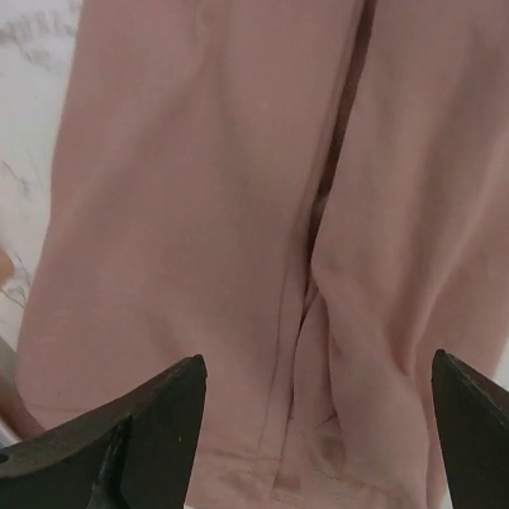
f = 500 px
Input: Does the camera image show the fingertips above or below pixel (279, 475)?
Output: Above.
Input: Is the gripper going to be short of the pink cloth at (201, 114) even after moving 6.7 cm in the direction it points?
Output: Yes.
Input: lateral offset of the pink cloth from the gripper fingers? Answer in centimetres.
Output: 4.6 to the left
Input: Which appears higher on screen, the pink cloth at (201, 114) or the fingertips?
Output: The pink cloth at (201, 114).
